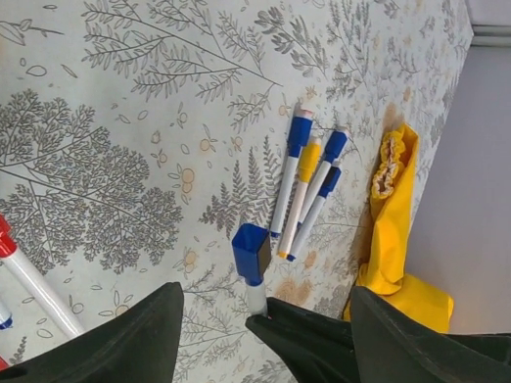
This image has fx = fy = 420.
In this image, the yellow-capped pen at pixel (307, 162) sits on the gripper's right.
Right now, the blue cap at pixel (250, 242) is 2.8cm from the gripper tips.
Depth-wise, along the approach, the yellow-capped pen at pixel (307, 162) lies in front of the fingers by 21.4cm.
